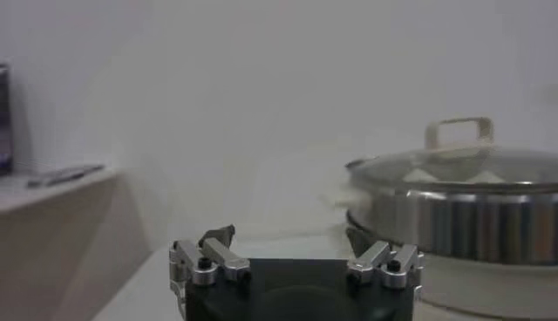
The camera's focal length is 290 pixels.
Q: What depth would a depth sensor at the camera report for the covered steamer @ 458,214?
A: Roughly 27.3 centimeters.
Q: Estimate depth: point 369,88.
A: Roughly 71.9 centimeters.
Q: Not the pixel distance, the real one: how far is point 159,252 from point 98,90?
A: Roughly 41.9 centimeters.
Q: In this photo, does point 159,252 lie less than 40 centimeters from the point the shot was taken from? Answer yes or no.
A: No.
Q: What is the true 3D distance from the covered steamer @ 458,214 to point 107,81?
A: Roughly 76.3 centimeters.
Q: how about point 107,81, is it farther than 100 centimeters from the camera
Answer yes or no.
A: No.
